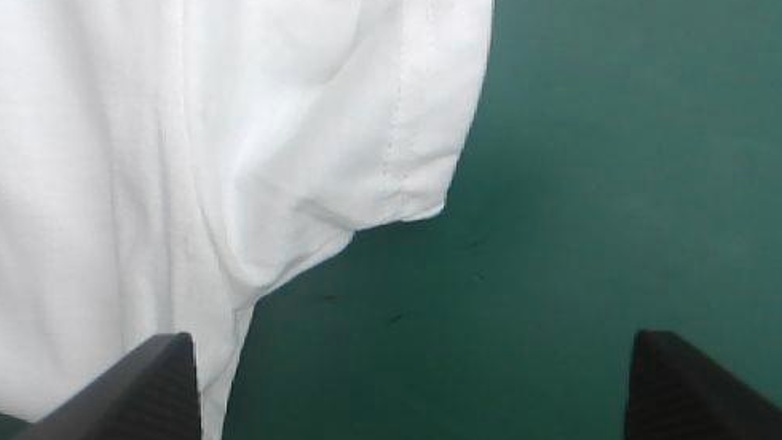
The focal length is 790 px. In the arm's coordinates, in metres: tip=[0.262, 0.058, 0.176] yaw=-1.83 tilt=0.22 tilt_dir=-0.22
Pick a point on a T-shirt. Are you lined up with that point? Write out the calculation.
T-shirt: at (83, 75)
Going straight down, the gripper lands at: (405, 246)
Gap right in the picture ≈ -0.083 m
Gap up in the picture ≈ 0.045 m
Picture right, in the arm's axes = (cos(yaw), sin(yaw)) = (cos(-1.83), sin(-1.83)) = (-0.256, -0.967)
Picture up, in the arm's axes = (-sin(yaw), cos(yaw)) = (0.967, -0.256)
Move = gap right * picture right + gap up * picture up = -0.083 * (-0.256, -0.967) + 0.045 * (0.967, -0.256) = (0.065, 0.069) m
Target = tip + move = (0.262, 0.058) + (0.065, 0.069) = (0.327, 0.127) m
Distance to move = sqrt(0.065^2 + 0.069^2) = 0.095 m
Lined up (within 0.02 m)? 0.095 >= 0.02, so no
